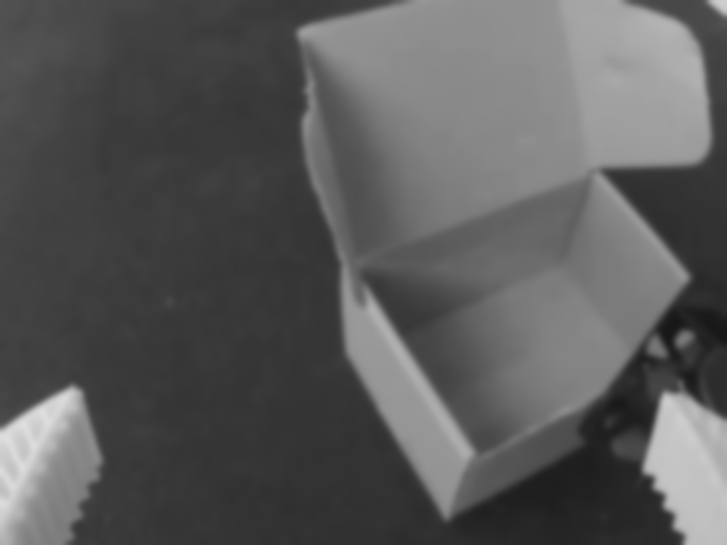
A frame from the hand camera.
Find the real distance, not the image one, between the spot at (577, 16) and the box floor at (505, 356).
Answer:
Around 21.6 cm, point to point.
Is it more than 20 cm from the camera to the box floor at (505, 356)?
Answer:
yep
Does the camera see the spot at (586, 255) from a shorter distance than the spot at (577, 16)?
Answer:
nope
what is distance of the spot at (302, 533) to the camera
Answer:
I'd say 38.5 cm.
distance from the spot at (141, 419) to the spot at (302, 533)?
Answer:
Estimated: 12.2 cm.
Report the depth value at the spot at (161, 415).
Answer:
42.7 cm or so.
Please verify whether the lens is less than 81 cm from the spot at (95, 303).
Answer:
yep
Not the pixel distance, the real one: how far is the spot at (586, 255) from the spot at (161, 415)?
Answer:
About 29.2 cm, straight-line.
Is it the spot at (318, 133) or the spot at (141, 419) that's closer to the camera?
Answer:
The closer one is the spot at (318, 133).
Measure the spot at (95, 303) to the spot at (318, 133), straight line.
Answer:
Straight line: 24.5 cm.
